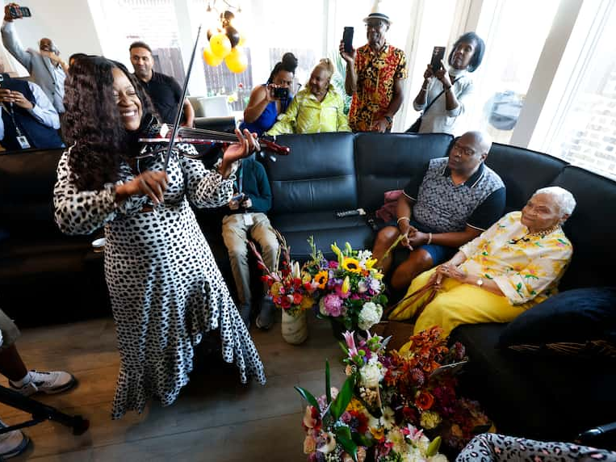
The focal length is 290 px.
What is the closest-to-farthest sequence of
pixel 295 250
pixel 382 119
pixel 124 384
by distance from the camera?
pixel 124 384 < pixel 295 250 < pixel 382 119

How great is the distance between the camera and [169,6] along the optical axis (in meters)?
4.26

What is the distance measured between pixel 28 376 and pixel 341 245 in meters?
1.67

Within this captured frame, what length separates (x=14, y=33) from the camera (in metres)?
2.71

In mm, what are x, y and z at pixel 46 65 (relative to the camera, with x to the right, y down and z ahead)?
(-2660, -1680, 2973)

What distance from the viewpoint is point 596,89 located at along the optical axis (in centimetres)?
179

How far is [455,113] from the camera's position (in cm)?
216

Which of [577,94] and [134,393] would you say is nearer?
[134,393]

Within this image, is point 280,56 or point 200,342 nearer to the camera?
point 200,342

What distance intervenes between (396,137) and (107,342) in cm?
227

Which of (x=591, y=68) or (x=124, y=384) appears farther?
(x=591, y=68)

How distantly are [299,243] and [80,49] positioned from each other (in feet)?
15.7

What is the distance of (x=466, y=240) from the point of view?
5.56 feet

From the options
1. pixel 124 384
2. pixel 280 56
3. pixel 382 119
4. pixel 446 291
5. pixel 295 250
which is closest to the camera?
pixel 124 384

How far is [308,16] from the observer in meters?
4.61

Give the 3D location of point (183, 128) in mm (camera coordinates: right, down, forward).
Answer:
(-433, -359, 1021)

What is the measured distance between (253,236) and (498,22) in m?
2.75

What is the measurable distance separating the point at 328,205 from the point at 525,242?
122cm

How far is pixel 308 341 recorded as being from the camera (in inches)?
66.1

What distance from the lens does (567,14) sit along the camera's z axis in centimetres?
176

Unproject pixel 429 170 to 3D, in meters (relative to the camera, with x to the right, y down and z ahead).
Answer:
(0.75, -0.38, 1.83)

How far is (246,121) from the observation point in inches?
86.2

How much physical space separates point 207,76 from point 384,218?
14.4 ft
